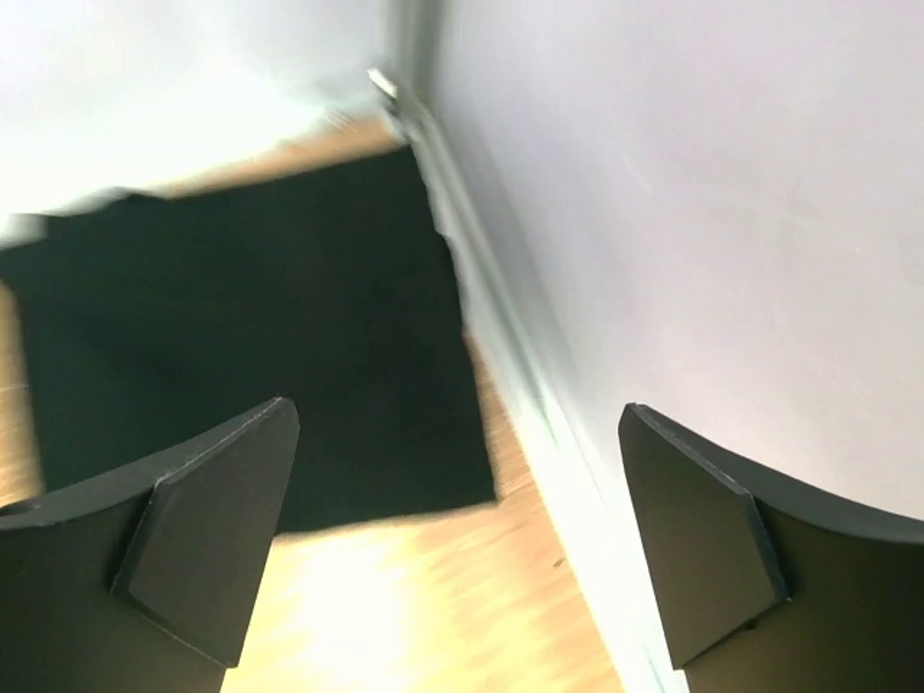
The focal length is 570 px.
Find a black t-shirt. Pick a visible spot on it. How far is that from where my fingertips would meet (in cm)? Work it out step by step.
Where the fingertips would meet: at (453, 414), depth ≈ 14.9 cm
Black t-shirt: at (246, 332), depth ≈ 35.7 cm
Ahead = object depth - fingertip depth = 35.7 - 14.9 = 20.8 cm
Right of the fingertips ≈ -13.5 cm
Down from the fingertips ≈ -2.6 cm
Straight-line distance = √(ahead² + right² + down²) = √(20.8² + (-13.5)² + (-2.6)²) = 24.9 cm
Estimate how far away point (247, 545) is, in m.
0.117
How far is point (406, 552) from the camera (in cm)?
38.9
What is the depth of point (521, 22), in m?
0.272
